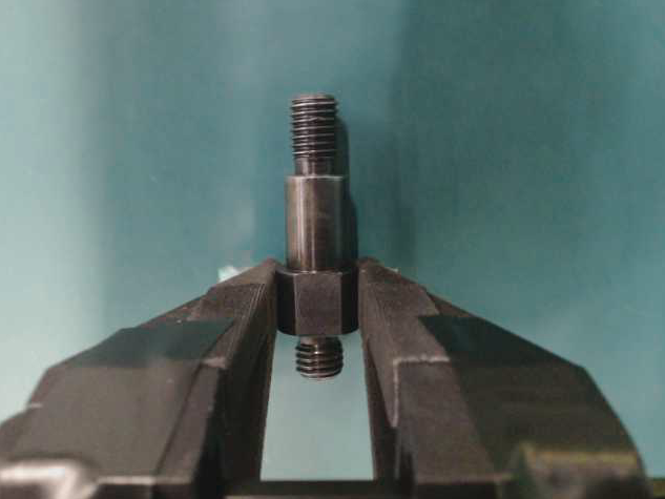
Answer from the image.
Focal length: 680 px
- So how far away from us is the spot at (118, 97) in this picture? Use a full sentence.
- The camera's distance to the spot at (118, 97) comes out to 0.164 m.
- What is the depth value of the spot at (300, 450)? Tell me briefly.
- The spot at (300, 450) sits 0.187 m from the camera.
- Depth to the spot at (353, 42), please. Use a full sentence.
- The z-distance from the camera to the spot at (353, 42) is 0.165 m.
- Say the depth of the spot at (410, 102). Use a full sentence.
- The camera is separated from the spot at (410, 102) by 0.169 m.
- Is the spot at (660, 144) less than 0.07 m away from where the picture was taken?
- no
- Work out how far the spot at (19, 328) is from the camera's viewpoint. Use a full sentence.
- From where the picture was taken, the spot at (19, 328) is about 0.174 m away.
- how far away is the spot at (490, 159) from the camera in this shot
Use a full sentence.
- The spot at (490, 159) has a depth from the camera of 0.174 m.
